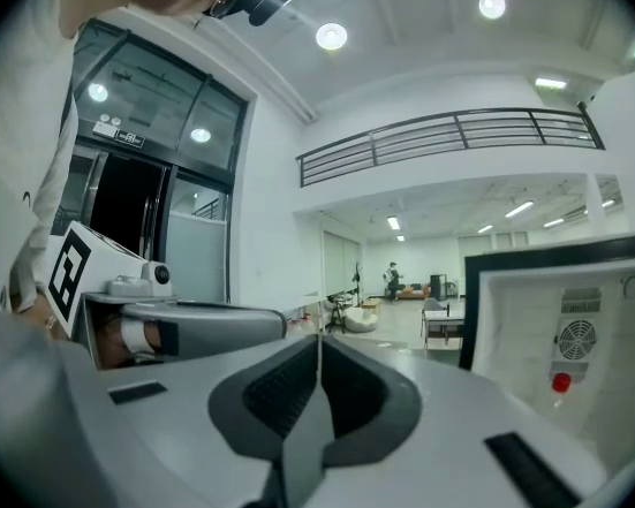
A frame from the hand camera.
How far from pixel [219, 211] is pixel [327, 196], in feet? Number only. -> 6.1
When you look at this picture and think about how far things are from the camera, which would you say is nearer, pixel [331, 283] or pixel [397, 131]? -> pixel [397, 131]
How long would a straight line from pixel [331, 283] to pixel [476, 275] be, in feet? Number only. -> 15.9
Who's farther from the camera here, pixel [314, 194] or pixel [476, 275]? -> pixel [314, 194]
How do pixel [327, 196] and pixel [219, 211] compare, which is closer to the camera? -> pixel [219, 211]
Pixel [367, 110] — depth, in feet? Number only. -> 9.5
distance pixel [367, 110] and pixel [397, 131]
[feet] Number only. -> 3.1
